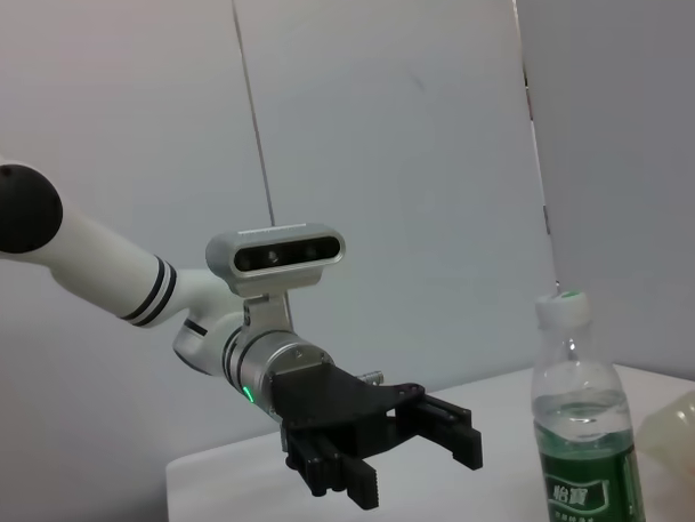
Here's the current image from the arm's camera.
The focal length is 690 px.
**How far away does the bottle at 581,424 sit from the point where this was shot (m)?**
0.420m from the camera.

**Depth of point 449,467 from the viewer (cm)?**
Point 449,467 sits about 66.5cm away.

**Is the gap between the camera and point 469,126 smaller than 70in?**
yes

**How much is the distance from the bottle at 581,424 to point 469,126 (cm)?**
Around 61.9cm, point to point.

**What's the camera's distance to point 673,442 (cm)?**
About 52.7cm.

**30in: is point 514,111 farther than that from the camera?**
yes

